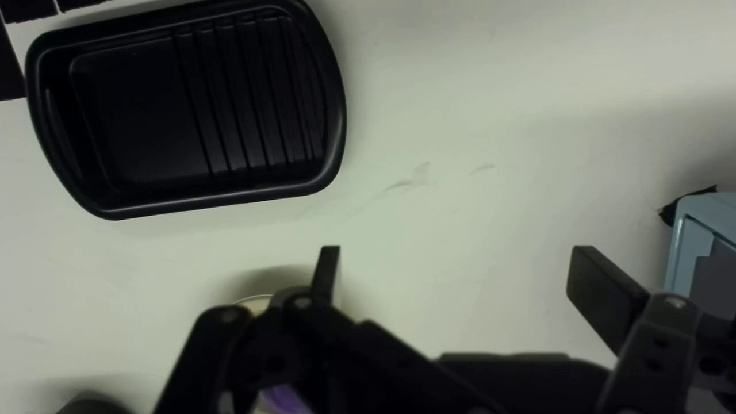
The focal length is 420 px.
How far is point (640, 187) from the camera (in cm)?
34.0
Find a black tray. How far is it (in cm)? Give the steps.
Pixel: (138, 114)
Edges: (33, 126), (343, 86)
Apparent span = √((343 - 33)² + (126 - 86)²) = 313 px
Real span ≈ 25.5 cm
Distance from the camera = focal length · real span / apparent span = 420 · 25.5 / 313 = 34.2 cm
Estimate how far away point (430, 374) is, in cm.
8.2
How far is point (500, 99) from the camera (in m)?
0.33
